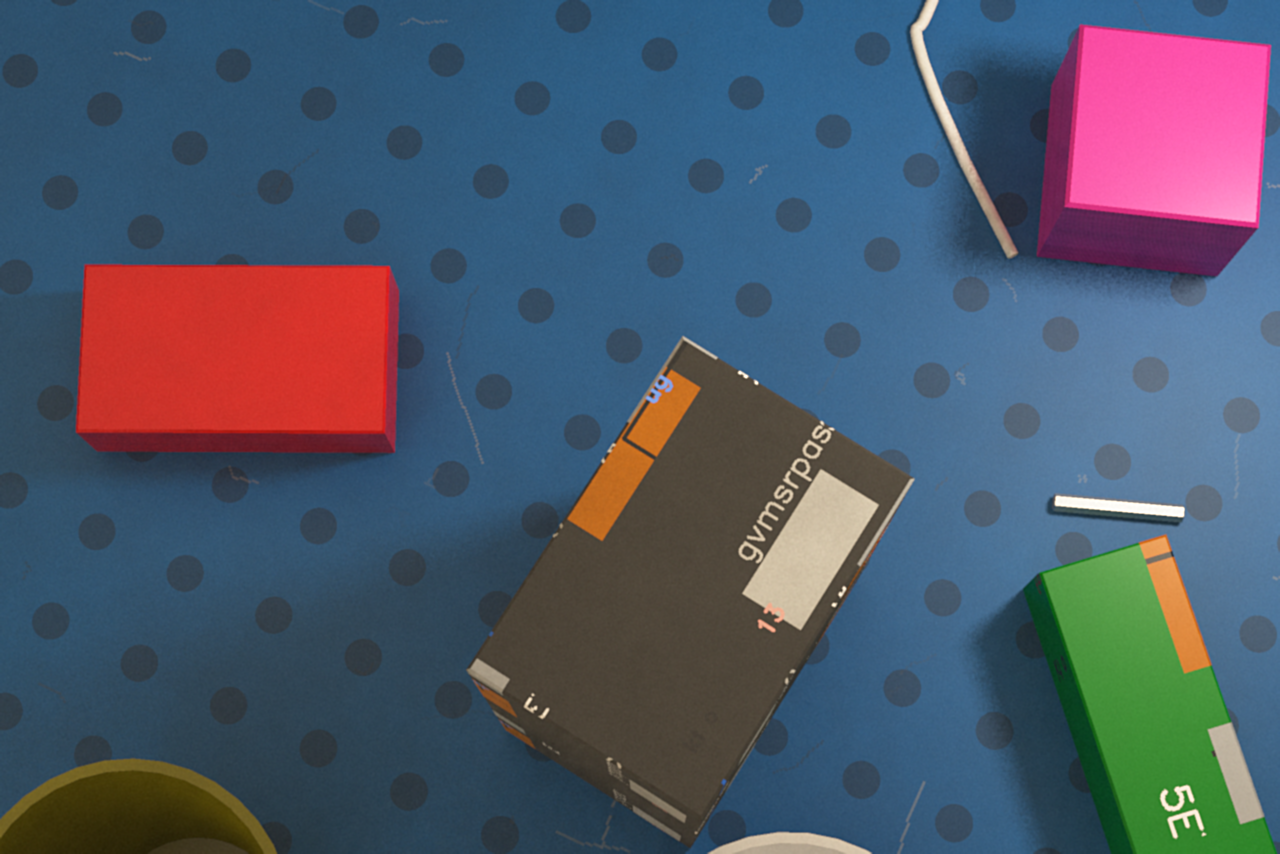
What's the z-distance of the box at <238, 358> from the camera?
Roughly 0.753 m.

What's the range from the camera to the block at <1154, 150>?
Around 0.739 m.

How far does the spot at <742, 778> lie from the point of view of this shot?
That's 0.758 m.

